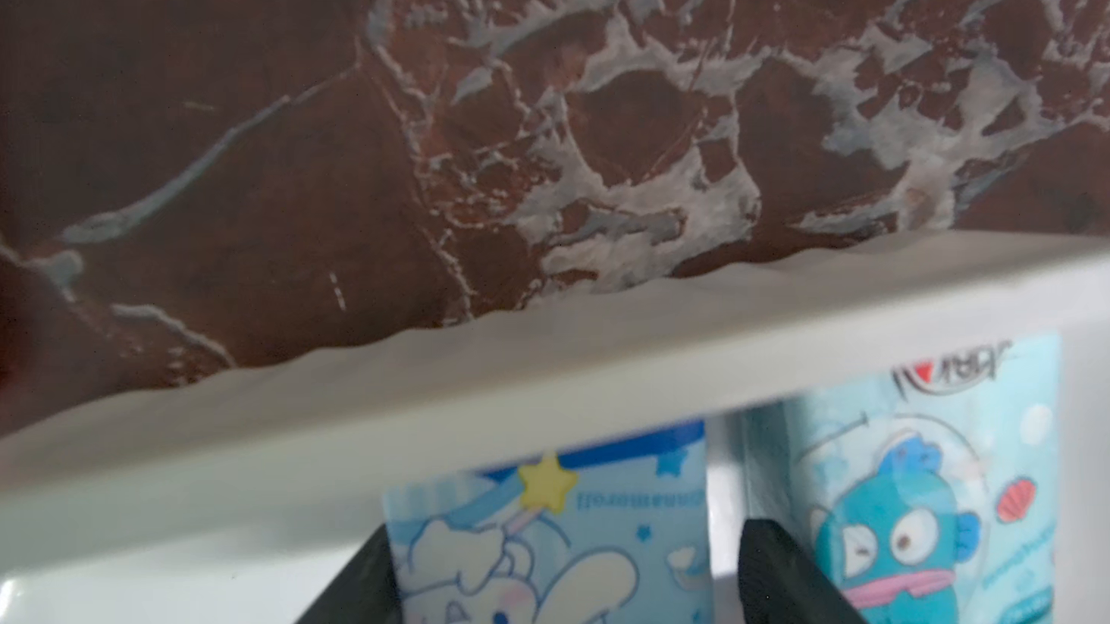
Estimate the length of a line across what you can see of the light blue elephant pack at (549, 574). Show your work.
True size ≈ 4.7 cm
Opposite edges: (397, 583), (709, 565)
Size in pixels = √((709 − 397)² + (583 − 565)²) = 313 px
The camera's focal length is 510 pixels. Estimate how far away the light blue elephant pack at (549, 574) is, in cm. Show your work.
Distance = focal length × true size ÷ size in pixels = 510 × 4.7 ÷ 313 = 7.7 cm
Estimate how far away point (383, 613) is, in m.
0.08
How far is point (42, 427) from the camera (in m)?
0.09
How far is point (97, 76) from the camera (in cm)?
8.8
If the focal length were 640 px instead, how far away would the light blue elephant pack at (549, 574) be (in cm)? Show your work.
Distance = focal length × true size ÷ size in pixels = 640 × 4.7 ÷ 313 = 9.6 cm
